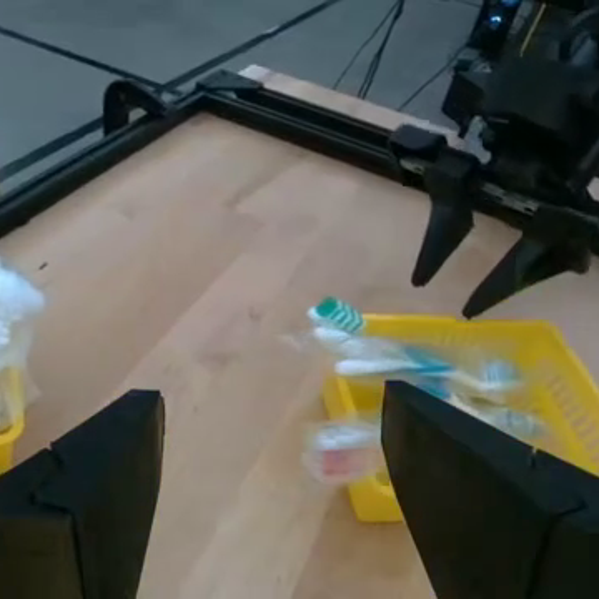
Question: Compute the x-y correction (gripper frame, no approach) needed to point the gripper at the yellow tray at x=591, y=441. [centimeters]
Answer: Move 18.6 cm to the right and 11.0 cm down.

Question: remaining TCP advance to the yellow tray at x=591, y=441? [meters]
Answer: Roughly 0.146 m ahead of the tips.

